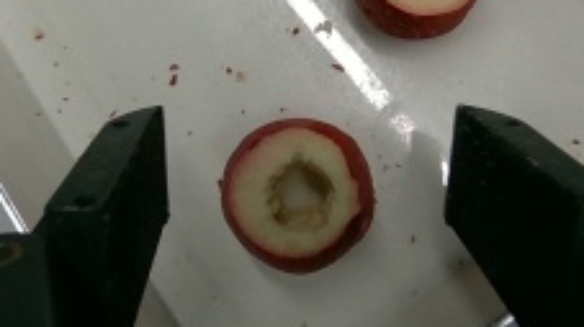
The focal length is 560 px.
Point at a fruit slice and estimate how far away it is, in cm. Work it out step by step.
Location: (294, 178)
Opposite edges: (255, 130), (340, 256)
Span in pixels = sqrt((340 - 255)^2 + (256 - 130)^2) = 152 px
Real span: about 2.9 cm
Distance = focal length * real span / span in pixels = 560 * 2.9 / 152 = 10.7 cm
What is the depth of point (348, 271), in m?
0.123
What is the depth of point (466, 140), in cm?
9.0
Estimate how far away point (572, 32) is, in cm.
12.5
